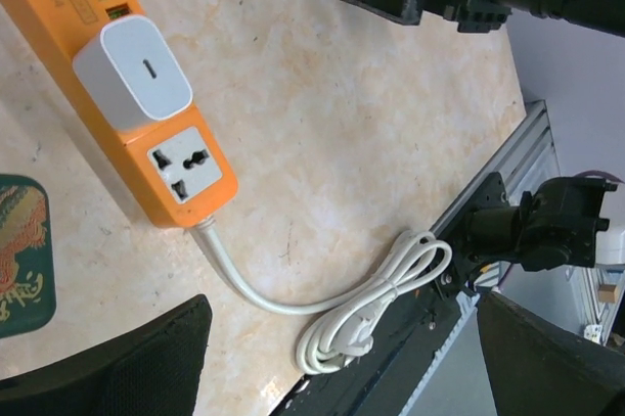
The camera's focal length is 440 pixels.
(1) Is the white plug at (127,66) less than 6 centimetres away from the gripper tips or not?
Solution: nope
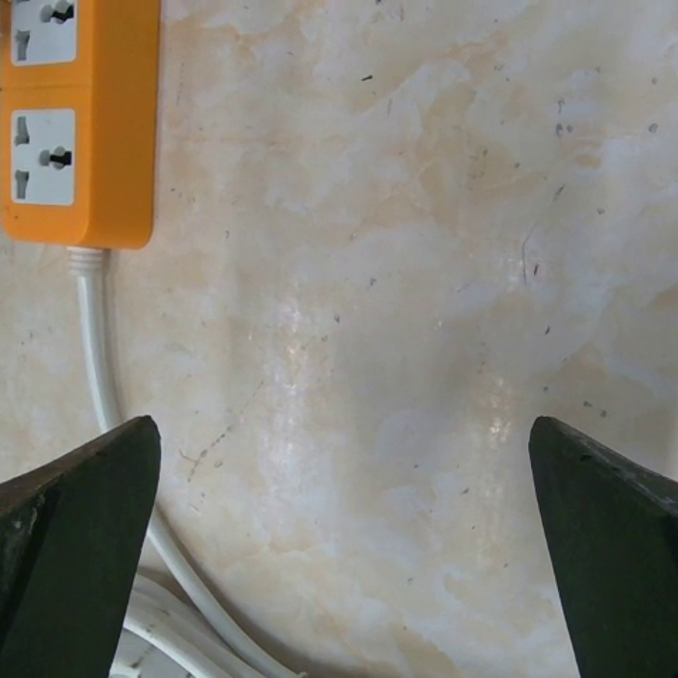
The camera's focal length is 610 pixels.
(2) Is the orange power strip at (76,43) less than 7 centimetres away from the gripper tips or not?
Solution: nope
